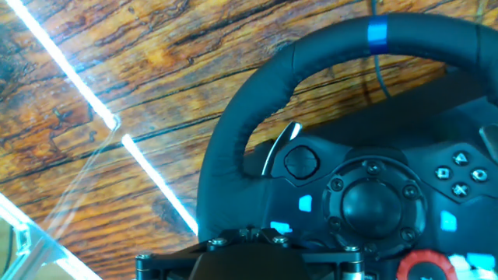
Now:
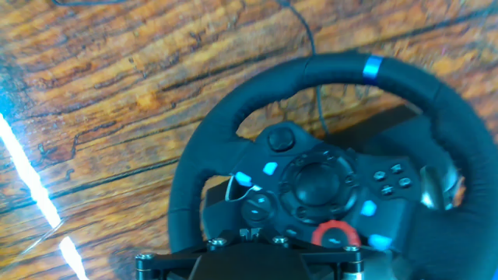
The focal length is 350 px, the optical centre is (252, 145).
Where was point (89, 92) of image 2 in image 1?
[91, 50]
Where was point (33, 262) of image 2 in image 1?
[82, 209]
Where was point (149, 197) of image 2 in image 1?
[180, 156]
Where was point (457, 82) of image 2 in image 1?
out of view
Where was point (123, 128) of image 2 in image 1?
[138, 89]
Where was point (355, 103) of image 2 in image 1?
hidden
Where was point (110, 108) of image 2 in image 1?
[118, 67]
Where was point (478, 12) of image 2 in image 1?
out of view
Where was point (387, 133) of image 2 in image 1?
[467, 109]
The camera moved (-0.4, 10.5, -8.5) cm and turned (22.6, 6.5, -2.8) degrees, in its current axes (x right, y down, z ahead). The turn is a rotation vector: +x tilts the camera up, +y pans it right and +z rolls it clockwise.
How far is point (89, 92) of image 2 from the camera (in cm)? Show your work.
In image 1: (91, 50)
Lens distortion: small
With the camera's turn undone = (91, 50) rotated by (-22.6, -6.5, 2.8) degrees = (48, 180)
Parallax in y = 180 - 92 = 88 px
Pixels from centre = 180 - 145 = 35 px
Depth = (focal length * move down - pixels from centre * move ahead) / parallax = (350 * 10.5 - 35 * (-8.5)) / 88 = (3675 - (-297.5)) / 88 = 3972.5 / 88 = 45.1 cm
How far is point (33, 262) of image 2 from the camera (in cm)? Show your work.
In image 1: (82, 209)
Lens distortion: small
With the camera's turn undone = (82, 209) rotated by (-22.6, -6.5, 2.8) degrees = (-14, 371)
Parallax in y = 371 - 262 = 109 px
Pixels from centre = 371 - 145 = 226 px
Depth = (focal length * move down - pixels from centre * move ahead) / parallax = (350 * 10.5 - 226 * (-8.5)) / 109 = (3675 - (-1921)) / 109 = 5596 / 109 = 51.3 cm
